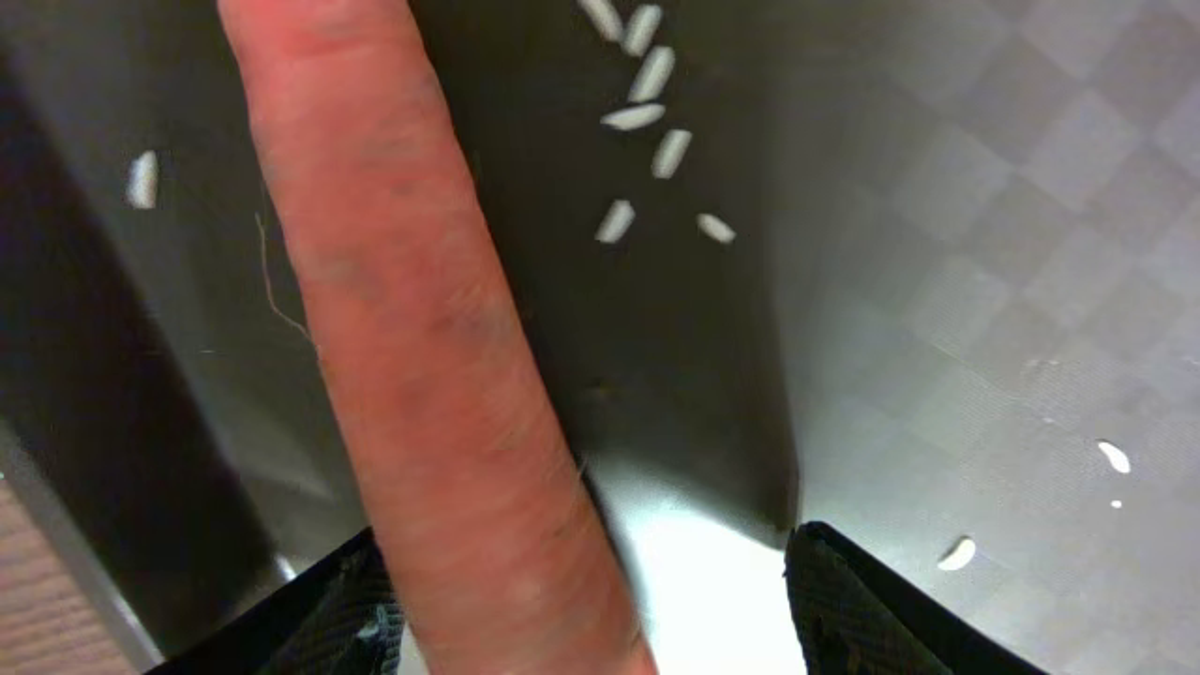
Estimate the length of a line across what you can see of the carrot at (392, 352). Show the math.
True size ≈ 2.3 cm
Edge pixels: (325, 378), (513, 308)
Size in pixels = √((513 - 325)² + (378 - 308)²) = 201 px
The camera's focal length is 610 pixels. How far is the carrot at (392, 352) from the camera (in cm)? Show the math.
Depth = focal length × true size / size in pixels = 610 × 2.3 / 201 = 7.0 cm
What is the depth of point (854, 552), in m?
0.080
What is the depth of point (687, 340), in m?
0.085
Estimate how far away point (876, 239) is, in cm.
8.2
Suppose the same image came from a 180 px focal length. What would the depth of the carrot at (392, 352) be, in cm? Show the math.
Depth = focal length × true size / size in pixels = 180 × 2.3 / 201 = 2.1 cm
